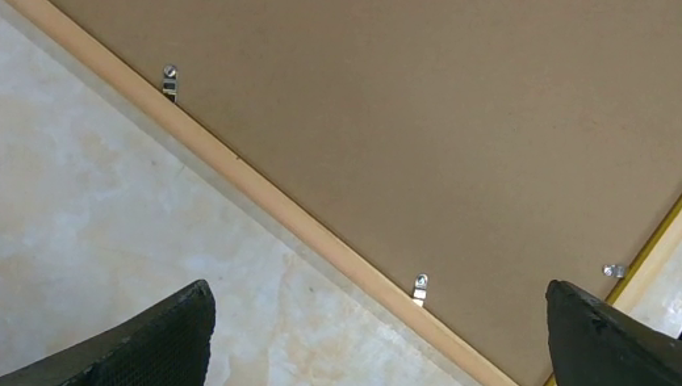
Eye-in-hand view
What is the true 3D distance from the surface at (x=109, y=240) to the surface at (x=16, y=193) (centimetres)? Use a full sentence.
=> Taking depth into account, the surface at (x=109, y=240) and the surface at (x=16, y=193) are 5.8 cm apart.
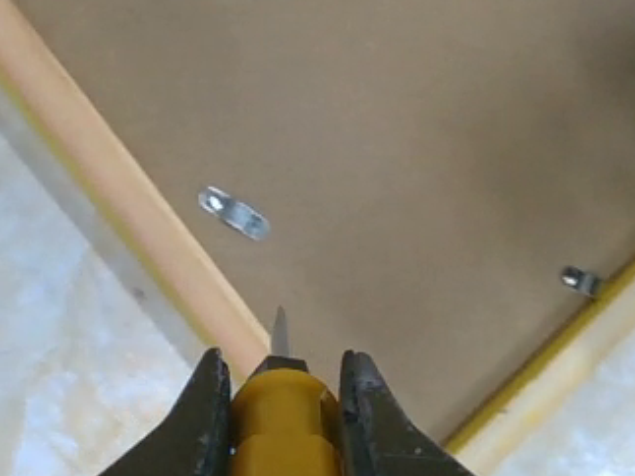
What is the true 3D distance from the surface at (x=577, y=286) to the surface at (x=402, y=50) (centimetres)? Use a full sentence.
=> Taking depth into account, the surface at (x=577, y=286) and the surface at (x=402, y=50) are 10.8 cm apart.
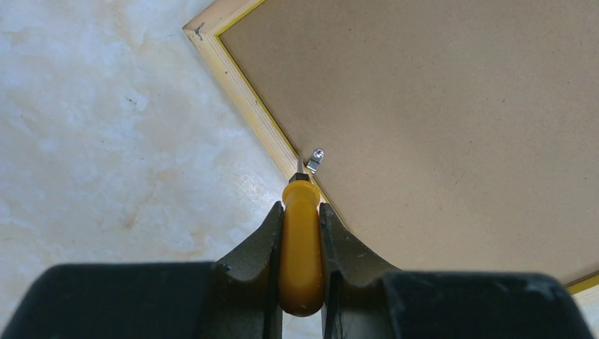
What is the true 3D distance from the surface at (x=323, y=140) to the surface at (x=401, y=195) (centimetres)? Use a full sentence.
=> Taking depth into account, the surface at (x=323, y=140) and the surface at (x=401, y=195) are 7.4 cm apart.
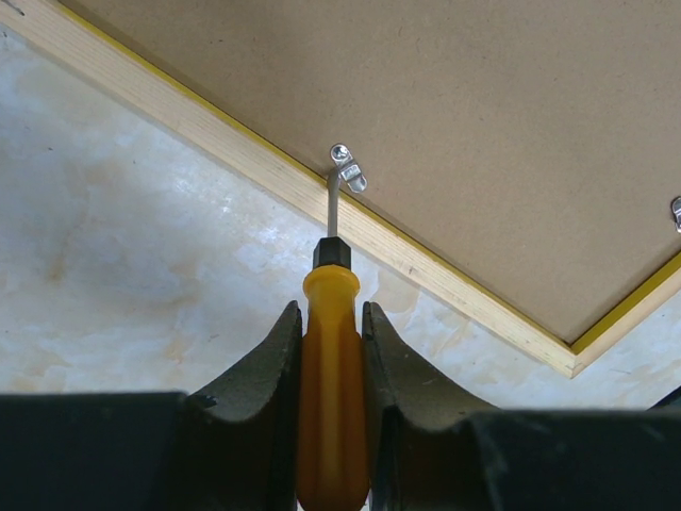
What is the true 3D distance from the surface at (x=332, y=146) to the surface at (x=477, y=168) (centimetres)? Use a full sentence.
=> Taking depth into account, the surface at (x=332, y=146) and the surface at (x=477, y=168) are 6.8 cm apart.
